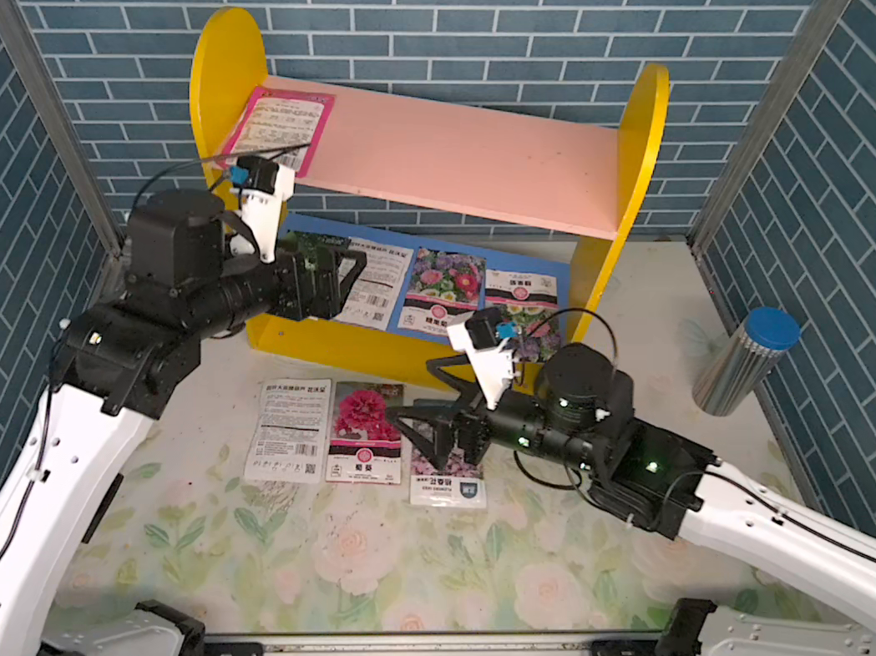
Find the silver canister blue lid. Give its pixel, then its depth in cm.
(732, 380), 92.1 cm
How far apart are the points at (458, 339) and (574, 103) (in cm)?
62.9
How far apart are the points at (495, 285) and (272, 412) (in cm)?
41.1
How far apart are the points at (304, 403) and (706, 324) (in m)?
0.74
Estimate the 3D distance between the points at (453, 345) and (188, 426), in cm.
55.8
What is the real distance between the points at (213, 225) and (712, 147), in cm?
98.7
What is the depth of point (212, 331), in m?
0.52
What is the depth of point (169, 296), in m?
0.46
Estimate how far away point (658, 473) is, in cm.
52.2
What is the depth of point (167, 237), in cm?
43.7
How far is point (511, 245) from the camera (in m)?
1.26
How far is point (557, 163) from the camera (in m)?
0.77
